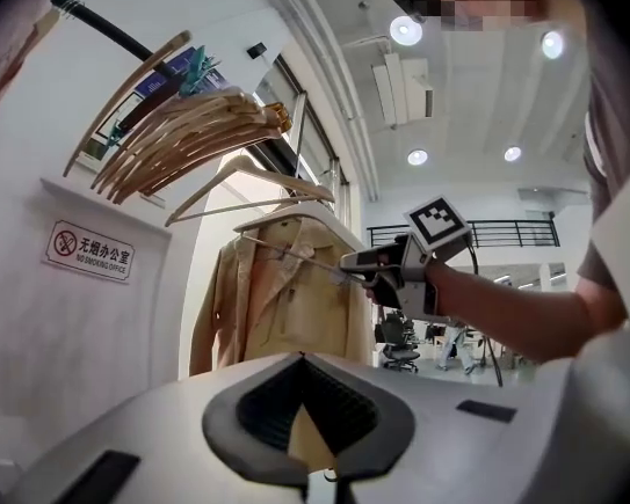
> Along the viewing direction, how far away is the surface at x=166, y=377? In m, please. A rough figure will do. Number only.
0.36
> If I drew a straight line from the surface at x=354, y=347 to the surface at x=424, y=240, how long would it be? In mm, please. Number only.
265
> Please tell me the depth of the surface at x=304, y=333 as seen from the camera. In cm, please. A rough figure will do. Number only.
38
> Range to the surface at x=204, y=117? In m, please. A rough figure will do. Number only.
0.14
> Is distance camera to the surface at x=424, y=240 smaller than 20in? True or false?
True.
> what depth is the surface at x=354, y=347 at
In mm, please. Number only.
342
